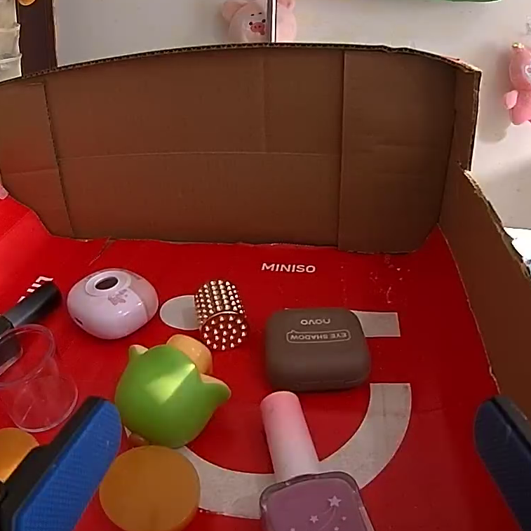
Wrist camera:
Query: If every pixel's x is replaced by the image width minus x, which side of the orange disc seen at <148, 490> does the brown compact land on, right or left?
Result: Left.
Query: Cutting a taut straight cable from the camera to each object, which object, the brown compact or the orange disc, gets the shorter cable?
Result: The orange disc.
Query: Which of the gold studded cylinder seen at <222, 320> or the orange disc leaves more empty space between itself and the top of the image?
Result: The orange disc.
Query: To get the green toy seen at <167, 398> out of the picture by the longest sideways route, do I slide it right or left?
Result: Right.
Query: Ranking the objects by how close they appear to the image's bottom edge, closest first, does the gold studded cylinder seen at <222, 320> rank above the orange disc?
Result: No.
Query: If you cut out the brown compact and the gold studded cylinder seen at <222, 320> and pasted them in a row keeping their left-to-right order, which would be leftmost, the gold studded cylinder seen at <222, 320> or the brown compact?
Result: The gold studded cylinder.
